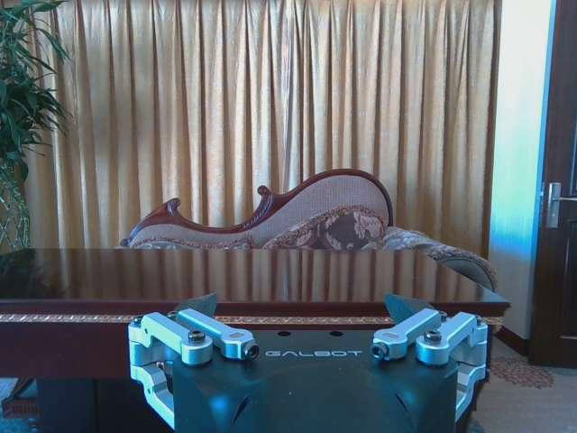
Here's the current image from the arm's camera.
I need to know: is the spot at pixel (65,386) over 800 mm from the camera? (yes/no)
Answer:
Yes.
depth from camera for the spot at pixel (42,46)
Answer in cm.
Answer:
258.3 cm.
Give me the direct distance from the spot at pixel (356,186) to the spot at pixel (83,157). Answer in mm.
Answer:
2068 mm.
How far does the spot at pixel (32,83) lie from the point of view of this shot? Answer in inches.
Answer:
83.1 in.
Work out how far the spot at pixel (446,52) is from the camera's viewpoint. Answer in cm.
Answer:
266.8 cm.
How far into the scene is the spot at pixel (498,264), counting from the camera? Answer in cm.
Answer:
227.0 cm.
